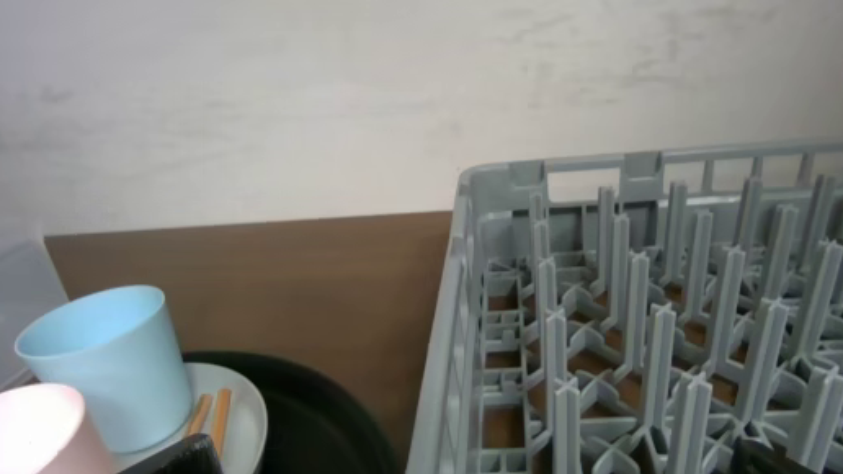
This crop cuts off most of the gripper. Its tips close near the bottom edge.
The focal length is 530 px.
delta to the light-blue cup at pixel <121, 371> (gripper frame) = left 0.194 meters, down 0.100 meters, forward 0.167 meters
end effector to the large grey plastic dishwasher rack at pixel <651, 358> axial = 0.159 meters
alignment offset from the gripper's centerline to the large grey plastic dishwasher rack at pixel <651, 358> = right 0.092 meters, down 0.084 meters
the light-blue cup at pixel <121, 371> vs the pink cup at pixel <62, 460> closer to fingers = the pink cup
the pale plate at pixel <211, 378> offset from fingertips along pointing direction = 0.220 meters
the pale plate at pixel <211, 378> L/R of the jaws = left
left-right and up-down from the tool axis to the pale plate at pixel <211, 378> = left 0.176 meters, down 0.143 meters
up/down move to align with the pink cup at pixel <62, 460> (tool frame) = down 0.095 meters
